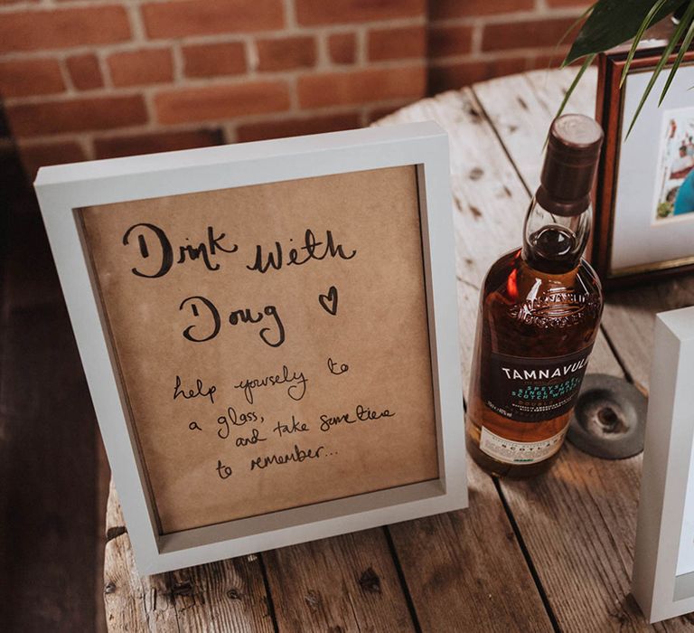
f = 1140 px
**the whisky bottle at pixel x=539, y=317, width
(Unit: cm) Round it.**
9

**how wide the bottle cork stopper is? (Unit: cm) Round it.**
3

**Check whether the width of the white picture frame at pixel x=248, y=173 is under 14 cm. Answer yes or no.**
no

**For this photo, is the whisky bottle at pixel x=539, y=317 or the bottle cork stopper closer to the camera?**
bottle cork stopper

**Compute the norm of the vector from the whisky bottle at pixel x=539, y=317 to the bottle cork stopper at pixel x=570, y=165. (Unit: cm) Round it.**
15

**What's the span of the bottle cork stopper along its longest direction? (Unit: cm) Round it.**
7

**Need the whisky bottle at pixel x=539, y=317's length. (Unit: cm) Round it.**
27

